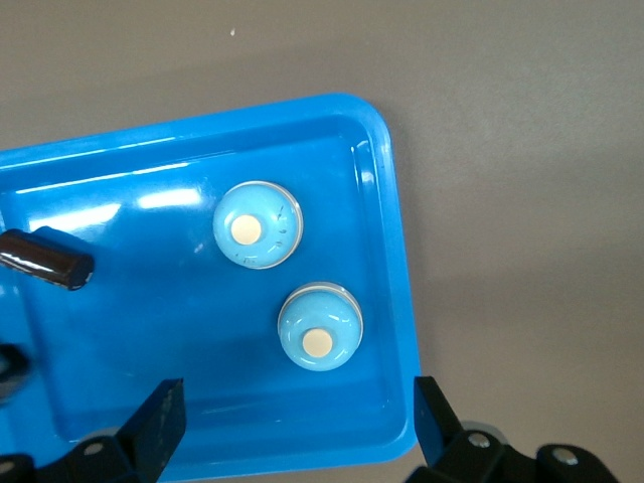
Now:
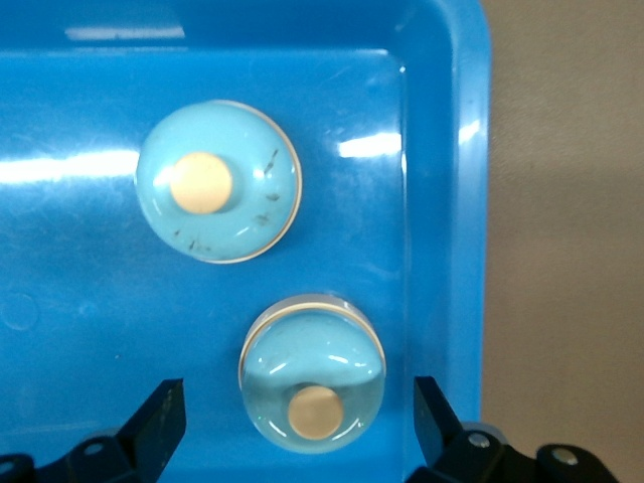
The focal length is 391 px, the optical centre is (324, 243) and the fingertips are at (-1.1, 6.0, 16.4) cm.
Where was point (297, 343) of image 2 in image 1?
[306, 308]
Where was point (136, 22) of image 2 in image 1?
[207, 149]
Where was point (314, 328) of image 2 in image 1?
[315, 299]
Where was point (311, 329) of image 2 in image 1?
[313, 300]
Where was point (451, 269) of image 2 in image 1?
[386, 257]
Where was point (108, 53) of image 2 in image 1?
[191, 162]
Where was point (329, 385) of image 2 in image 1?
[324, 328]
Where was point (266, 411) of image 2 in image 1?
[291, 344]
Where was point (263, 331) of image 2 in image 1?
[289, 304]
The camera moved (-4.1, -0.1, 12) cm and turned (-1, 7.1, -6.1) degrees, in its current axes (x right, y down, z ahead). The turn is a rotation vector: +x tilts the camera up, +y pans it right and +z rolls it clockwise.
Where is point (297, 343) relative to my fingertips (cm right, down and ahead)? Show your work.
Same point in image 1: (306, 308)
Lens distortion: small
Corrected for the turn = (306, 308) rotated by (1, -7.1, 6.1) degrees = (251, 297)
Parallax in x = 251 - 297 = -46 px
Pixels from centre = 251 - 324 = -73 px
Depth = (focal length * move right - pixels from centre * move ahead) / parallax = (391 * (-4.1) - (-73) * 12) / (-46) = (-1603.1 - (-876)) / (-46) = -727.1 / (-46) = 15.8 cm
Right of the camera = (x - centre x) * depth / focal length = (297 - 324) * 15.8 / 391 = -1.1 cm
Down from the camera = (y - centre y) * depth / focal length = (343 - 243) * 15.8 / 391 = 4.0 cm
From the fingertips = (right, down, depth) - fingertips = (-1.1, 4.0, 15.8) - (-1.1, 6.0, 16.4) = (0.0, -2.0, -0.6) cm
Between the fingers? no
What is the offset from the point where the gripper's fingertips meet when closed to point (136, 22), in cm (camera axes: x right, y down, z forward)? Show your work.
Same point in image 1: (207, 149)
Lens distortion: small
Corrected for the turn = (207, 149) rotated by (1, -7.1, 6.1) degrees = (163, 122)
Parallax in y = 122 - 22 = 100 px
Pixels from centre = 122 - 243 = -121 px
Depth = (focal length * move down - pixels from centre * move ahead) / parallax = (391 * (-0.1) - (-121) * 12) / 100 = (-39.1 - (-1452)) / 100 = 1412.9 / 100 = 14.1 cm
Right of the camera ≈ -6.9 cm
Down from the camera ≈ -8.1 cm
From the fingertips = (right, down, depth) - fingertips = (-6.9, -8.1, 14.1) - (-1.1, 6.0, 16.4) = (-5.8, -14.1, -2.3) cm
Between the fingers? no
